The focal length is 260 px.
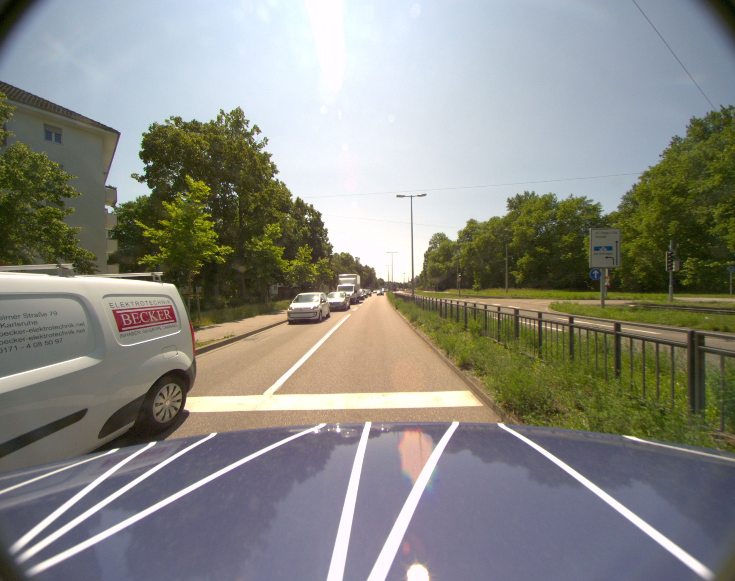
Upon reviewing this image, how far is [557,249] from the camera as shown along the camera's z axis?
56341 millimetres

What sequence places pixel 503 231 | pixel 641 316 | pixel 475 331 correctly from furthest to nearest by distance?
1. pixel 503 231
2. pixel 641 316
3. pixel 475 331

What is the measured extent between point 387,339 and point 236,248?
20820 mm

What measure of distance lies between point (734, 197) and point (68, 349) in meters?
52.5

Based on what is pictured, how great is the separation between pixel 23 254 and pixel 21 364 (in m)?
13.8

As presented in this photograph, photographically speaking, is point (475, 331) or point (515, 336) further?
point (475, 331)

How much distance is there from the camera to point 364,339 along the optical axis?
8.62m

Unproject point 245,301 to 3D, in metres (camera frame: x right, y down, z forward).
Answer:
(-10.93, 0.67, 22.81)

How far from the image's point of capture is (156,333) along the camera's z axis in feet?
9.81

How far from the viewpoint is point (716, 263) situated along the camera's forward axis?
29.3 meters

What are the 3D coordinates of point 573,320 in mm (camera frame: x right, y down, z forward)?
(10440, 1409, 13180)

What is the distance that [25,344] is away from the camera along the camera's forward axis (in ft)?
6.16

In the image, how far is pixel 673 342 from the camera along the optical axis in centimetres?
787

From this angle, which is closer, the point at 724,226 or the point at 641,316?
the point at 641,316

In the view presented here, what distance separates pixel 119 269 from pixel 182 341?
3450 centimetres

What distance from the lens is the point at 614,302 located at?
22.9 meters

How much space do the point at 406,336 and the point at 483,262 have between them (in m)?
72.8

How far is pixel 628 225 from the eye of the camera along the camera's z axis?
40.6m

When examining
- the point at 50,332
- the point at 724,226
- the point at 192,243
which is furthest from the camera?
the point at 724,226

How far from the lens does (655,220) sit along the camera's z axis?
34.9 meters

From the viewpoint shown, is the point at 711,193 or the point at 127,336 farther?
the point at 711,193

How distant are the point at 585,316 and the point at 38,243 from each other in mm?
25702

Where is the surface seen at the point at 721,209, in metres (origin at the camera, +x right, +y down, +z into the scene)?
(40.70, -9.69, 29.82)
